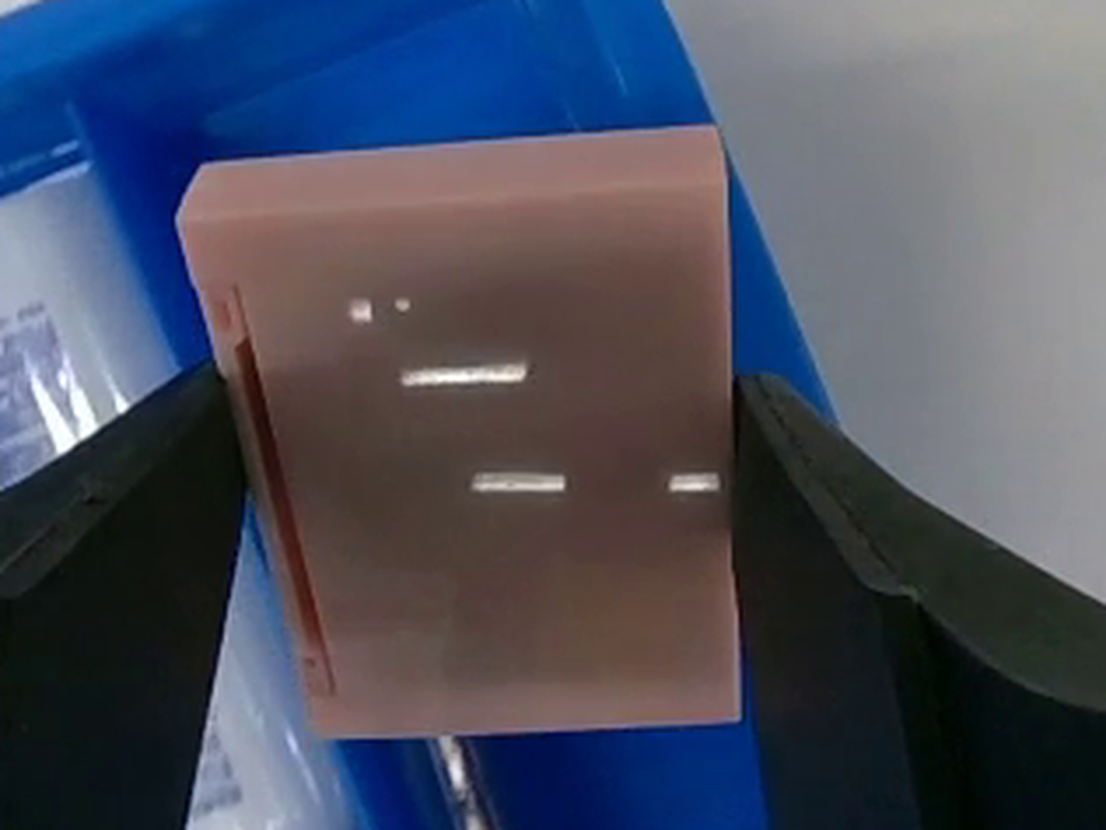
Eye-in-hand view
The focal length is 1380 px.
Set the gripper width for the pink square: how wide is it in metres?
0.049
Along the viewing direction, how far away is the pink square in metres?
0.132
